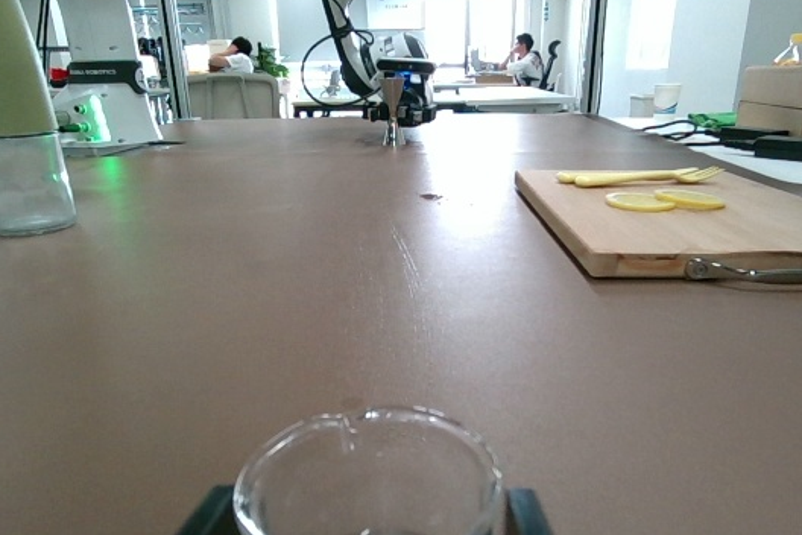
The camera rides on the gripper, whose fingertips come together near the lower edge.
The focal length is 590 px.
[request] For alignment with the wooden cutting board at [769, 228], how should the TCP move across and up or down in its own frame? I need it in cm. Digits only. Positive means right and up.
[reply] 27.1, 7.8
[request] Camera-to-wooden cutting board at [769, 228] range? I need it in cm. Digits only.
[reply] 42.7
